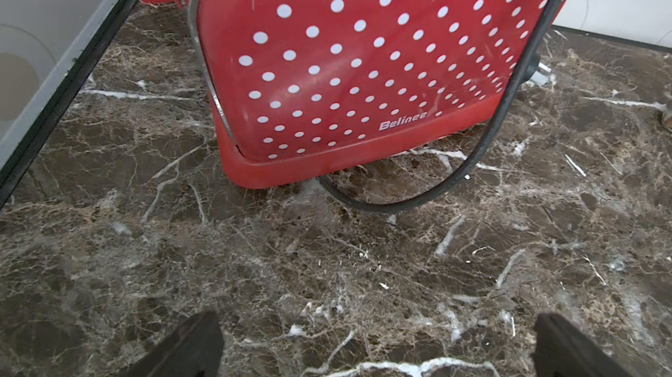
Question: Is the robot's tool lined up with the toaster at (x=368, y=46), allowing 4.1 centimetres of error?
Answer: no

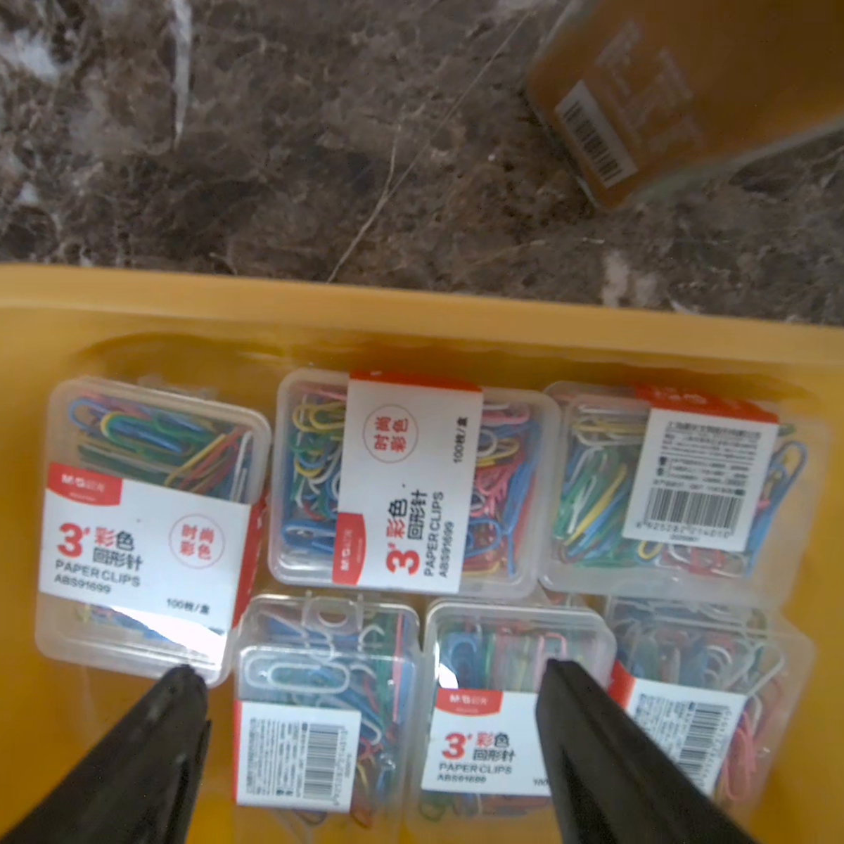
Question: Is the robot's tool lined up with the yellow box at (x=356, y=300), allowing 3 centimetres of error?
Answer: no

